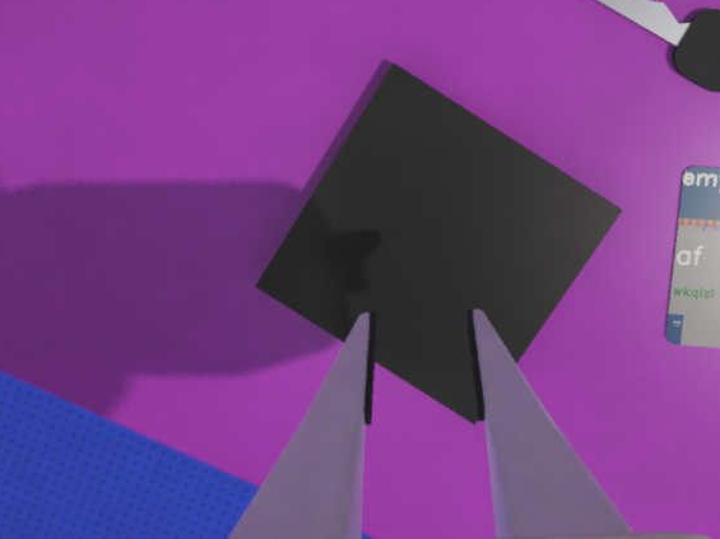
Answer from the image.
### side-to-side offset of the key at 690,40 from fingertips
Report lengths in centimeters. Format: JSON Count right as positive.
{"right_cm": 7.7}

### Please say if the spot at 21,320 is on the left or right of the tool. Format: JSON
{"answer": "left"}

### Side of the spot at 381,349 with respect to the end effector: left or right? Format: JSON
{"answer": "left"}

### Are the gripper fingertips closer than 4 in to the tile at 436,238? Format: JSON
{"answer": true}

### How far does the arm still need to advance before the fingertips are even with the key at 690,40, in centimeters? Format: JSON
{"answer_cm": 6.5}

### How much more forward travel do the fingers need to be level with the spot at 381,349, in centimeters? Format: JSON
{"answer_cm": 3.8}

